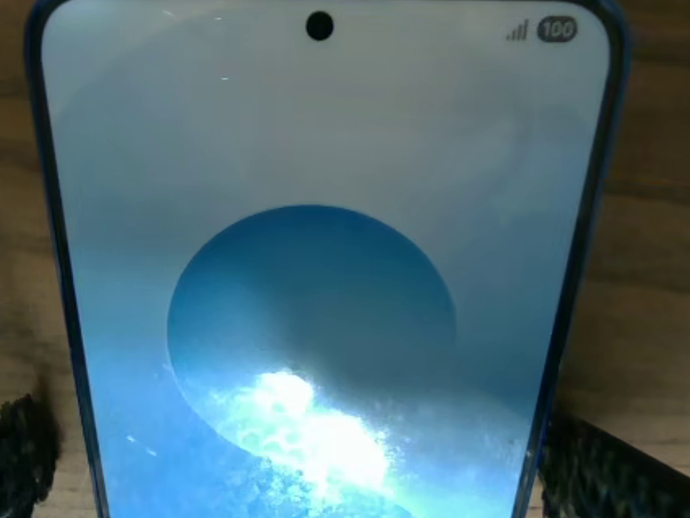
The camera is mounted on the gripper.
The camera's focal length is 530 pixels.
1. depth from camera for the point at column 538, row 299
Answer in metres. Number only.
0.081
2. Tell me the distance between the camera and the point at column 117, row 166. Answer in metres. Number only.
0.070
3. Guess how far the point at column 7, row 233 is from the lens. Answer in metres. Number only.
0.079
